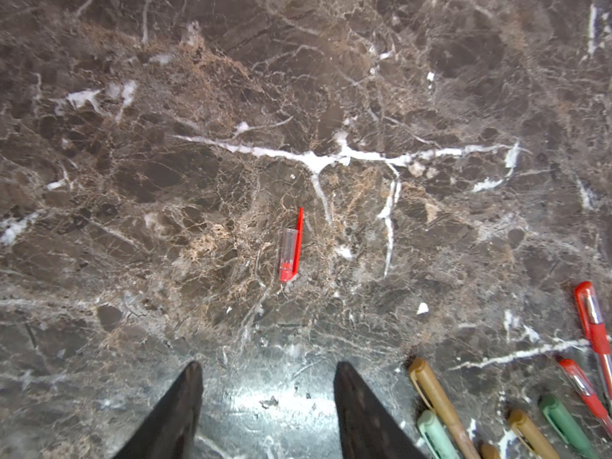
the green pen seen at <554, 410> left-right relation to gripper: right
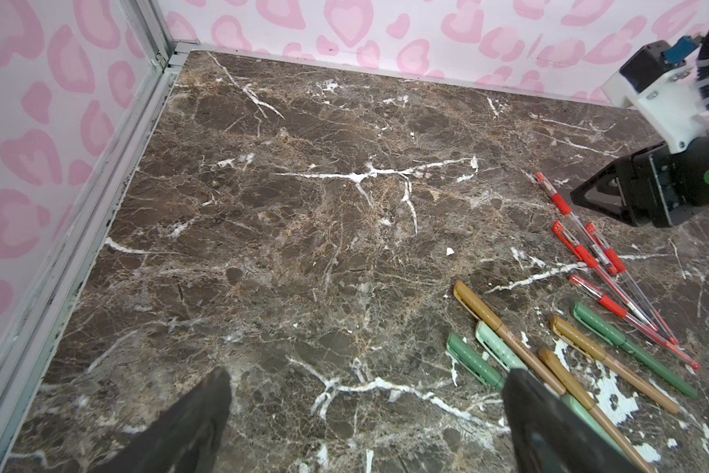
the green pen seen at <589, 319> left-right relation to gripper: right
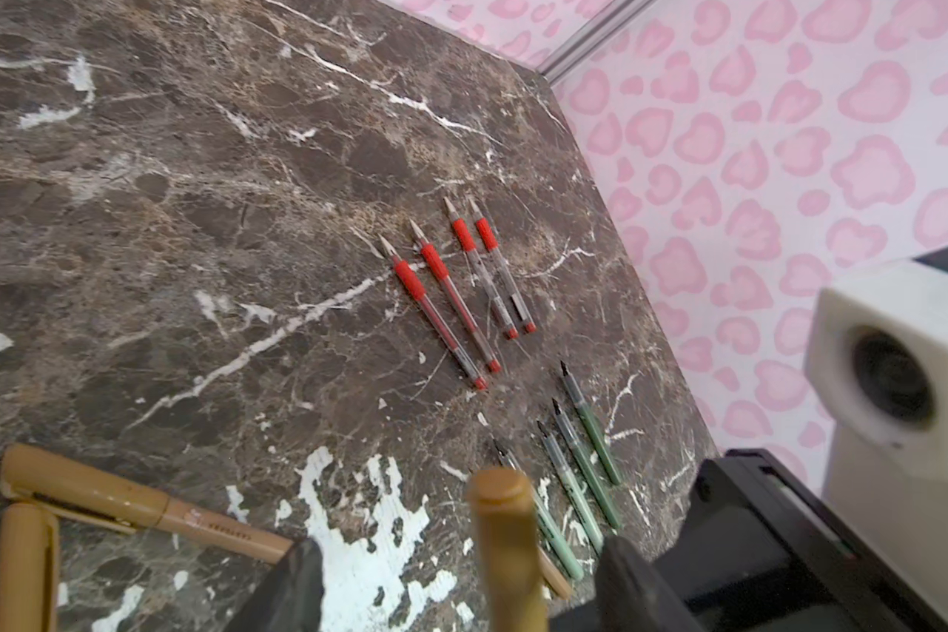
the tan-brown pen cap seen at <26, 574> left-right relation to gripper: left
